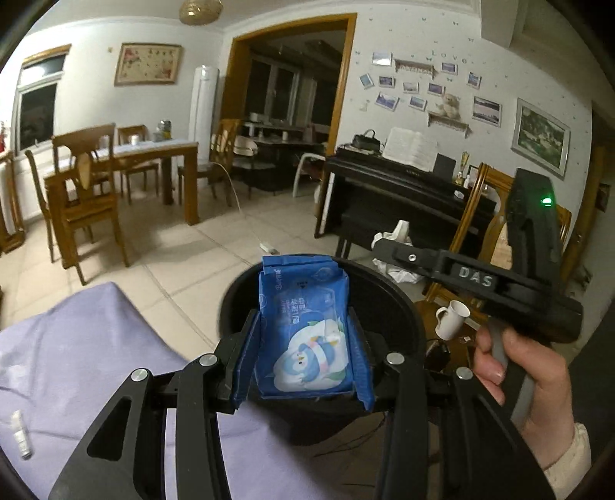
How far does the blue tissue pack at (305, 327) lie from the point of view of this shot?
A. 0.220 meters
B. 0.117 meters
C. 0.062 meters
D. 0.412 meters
B
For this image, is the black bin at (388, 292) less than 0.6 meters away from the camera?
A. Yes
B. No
A
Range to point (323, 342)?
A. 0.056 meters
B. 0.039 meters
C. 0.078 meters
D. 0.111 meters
D
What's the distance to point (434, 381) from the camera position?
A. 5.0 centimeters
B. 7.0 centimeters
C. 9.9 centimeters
B
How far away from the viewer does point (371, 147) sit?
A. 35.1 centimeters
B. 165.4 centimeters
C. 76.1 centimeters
B
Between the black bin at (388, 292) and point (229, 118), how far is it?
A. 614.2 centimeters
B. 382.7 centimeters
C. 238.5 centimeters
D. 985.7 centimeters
B
